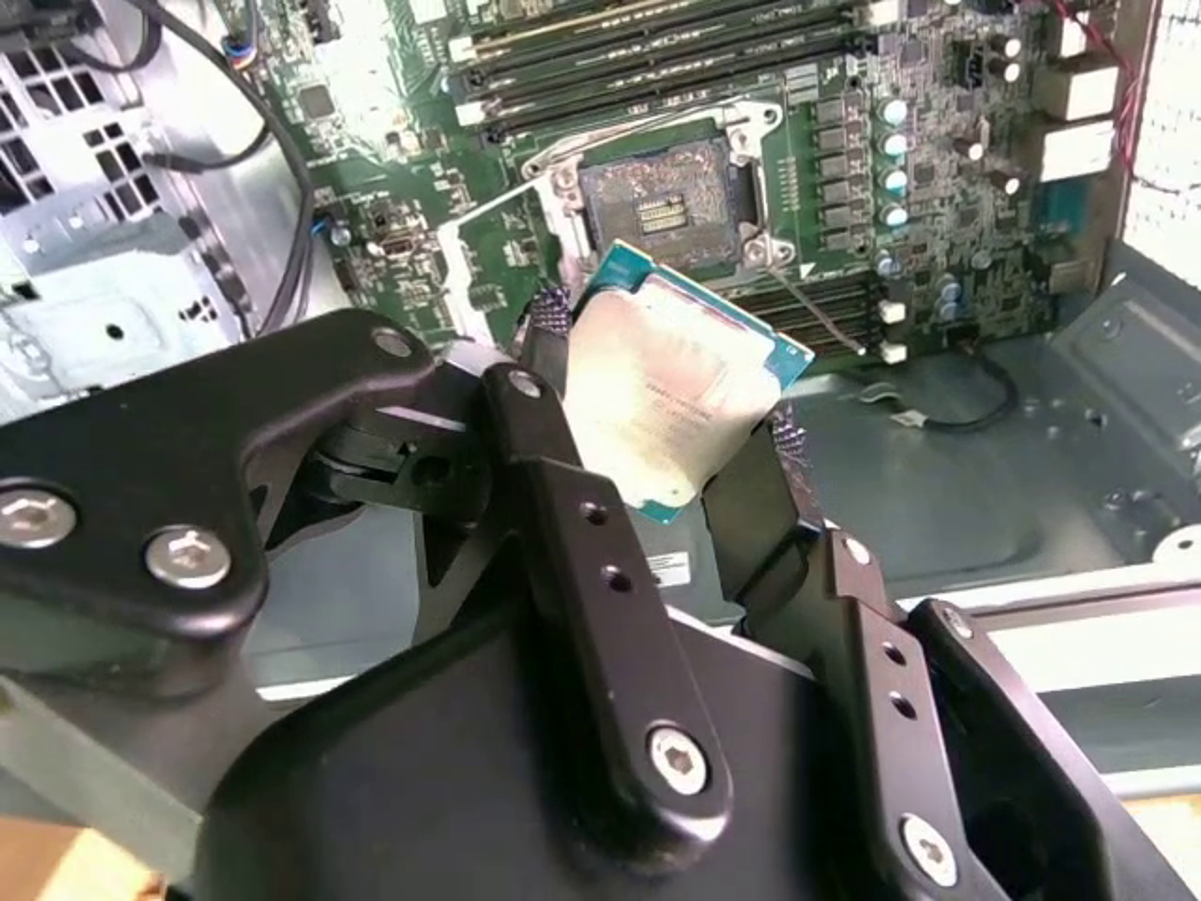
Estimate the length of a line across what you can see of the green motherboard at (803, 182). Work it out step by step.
True size ≈ 30.4 cm
Edge pixels: (314, 182), (1091, 182)
Size in the image = 1091 - 314 = 777 px
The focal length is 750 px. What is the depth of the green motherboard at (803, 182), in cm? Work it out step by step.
Distance from the camera = focal length · true size / size in the image = 750 · 30.4 / 777 = 29.3 cm
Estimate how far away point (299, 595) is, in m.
0.308
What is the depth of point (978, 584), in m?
0.228
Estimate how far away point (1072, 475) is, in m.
0.260
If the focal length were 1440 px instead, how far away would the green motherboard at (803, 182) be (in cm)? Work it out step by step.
Distance from the camera = focal length · true size / size in the image = 1440 · 30.4 / 777 = 56.3 cm
